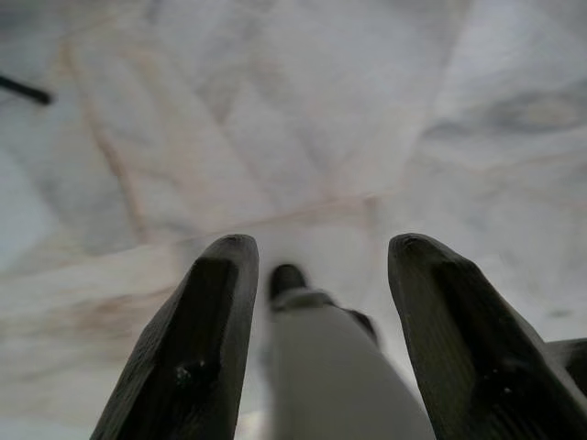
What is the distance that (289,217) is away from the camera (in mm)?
645

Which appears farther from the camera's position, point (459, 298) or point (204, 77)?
point (204, 77)

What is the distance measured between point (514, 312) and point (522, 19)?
3.234 ft

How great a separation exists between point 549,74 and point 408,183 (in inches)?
18.50

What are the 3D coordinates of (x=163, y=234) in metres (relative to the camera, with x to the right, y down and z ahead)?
(-0.226, 0.025, 0.640)

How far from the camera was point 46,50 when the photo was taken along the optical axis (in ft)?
2.578

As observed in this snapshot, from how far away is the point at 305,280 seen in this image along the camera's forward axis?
0.641 m

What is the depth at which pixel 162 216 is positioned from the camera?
0.642 meters

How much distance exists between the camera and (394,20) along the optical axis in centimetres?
71.6

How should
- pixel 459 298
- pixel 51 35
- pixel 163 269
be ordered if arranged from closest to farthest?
1. pixel 459 298
2. pixel 163 269
3. pixel 51 35

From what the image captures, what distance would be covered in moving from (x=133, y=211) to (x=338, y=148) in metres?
0.370

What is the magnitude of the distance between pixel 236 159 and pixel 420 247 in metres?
0.585

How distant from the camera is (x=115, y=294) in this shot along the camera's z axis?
2.092ft

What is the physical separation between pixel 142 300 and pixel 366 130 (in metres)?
0.483

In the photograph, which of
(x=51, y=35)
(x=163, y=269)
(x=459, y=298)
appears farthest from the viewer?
(x=51, y=35)

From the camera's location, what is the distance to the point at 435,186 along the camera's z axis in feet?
2.194

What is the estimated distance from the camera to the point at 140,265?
2.093 feet

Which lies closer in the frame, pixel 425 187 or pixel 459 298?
pixel 459 298

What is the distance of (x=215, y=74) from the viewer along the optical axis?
25.77 inches

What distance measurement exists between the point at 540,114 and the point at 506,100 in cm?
9.4

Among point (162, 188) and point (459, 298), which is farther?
point (162, 188)

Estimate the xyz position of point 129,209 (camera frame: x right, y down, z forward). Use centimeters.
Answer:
(-28.6, -1.8, 64.4)

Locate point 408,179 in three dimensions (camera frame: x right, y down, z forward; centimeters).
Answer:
(19.7, -7.1, 66.0)
